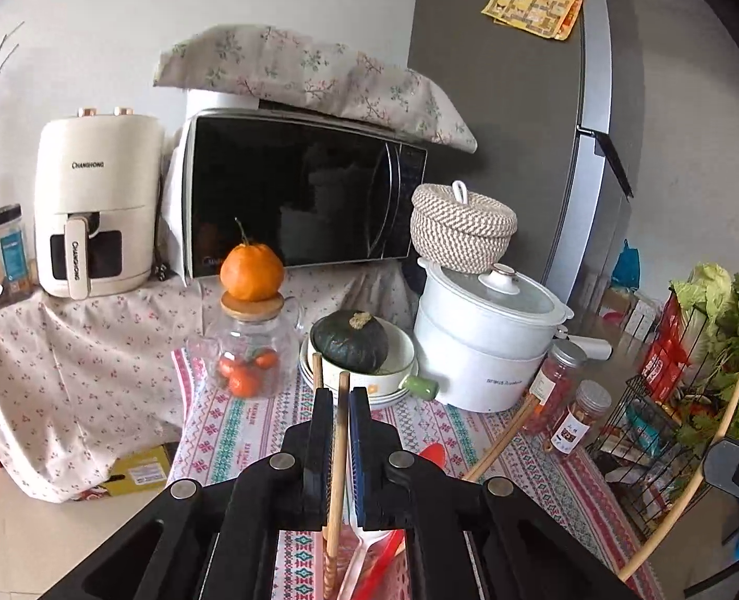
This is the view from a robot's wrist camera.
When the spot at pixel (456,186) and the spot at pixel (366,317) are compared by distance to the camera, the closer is the spot at pixel (366,317).
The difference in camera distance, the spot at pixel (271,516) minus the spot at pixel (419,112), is -468 mm.
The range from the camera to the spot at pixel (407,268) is 787 mm.
